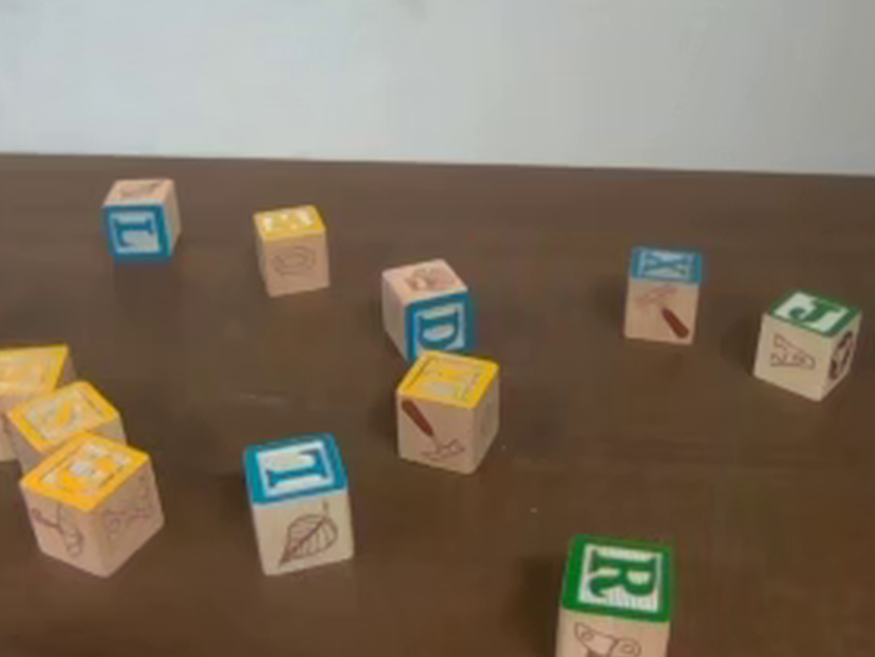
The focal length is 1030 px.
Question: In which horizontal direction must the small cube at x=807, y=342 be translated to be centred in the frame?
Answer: Left

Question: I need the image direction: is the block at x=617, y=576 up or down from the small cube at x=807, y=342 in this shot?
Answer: Down

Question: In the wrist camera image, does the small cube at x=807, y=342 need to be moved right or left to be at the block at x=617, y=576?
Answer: Left

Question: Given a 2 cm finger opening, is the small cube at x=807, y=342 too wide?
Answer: Yep

